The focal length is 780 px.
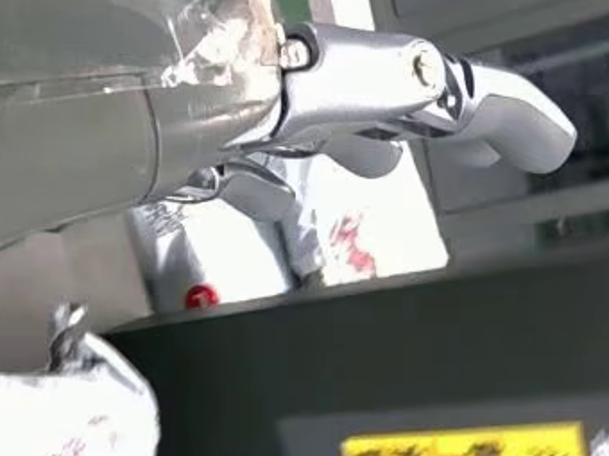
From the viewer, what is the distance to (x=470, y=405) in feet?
0.90

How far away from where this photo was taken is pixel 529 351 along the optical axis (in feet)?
0.86

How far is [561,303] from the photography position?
25.4 cm

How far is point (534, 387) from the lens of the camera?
0.860 feet

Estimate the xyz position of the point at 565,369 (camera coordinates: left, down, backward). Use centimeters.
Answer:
(-9.0, 4.9, -25.6)

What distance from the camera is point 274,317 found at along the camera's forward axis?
31.1 cm

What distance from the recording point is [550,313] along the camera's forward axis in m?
0.26

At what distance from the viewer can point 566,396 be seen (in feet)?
0.84

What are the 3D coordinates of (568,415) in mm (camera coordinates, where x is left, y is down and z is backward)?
(-92, 65, -258)

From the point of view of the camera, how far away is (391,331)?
28.7 cm

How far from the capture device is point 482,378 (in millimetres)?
271
